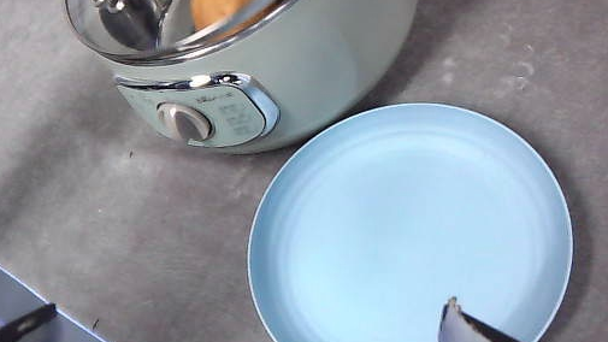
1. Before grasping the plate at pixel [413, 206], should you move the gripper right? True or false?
true
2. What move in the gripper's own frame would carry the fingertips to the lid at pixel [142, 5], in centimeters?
9.3 centimeters left, 7.0 centimeters up, 38.3 centimeters forward
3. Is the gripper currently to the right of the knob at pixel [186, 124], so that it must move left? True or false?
true
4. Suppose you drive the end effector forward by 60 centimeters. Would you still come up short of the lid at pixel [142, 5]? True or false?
false
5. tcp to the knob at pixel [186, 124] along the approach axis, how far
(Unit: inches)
about 10.2 inches
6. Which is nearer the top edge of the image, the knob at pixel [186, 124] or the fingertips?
the knob at pixel [186, 124]
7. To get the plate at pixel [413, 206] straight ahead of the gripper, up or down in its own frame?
down
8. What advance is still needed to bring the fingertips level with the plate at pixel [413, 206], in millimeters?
about 231 millimeters
